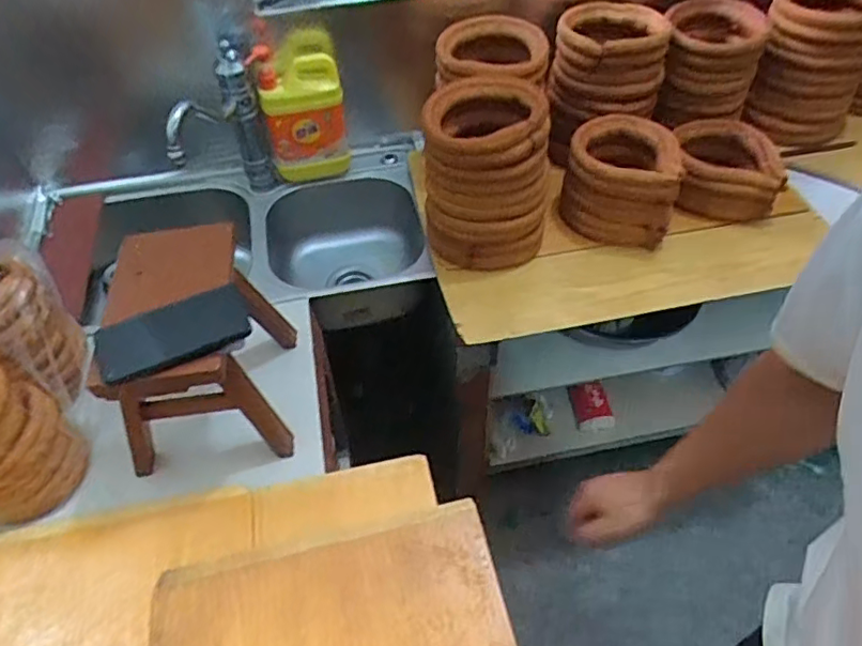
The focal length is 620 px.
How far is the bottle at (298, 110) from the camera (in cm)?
118.7
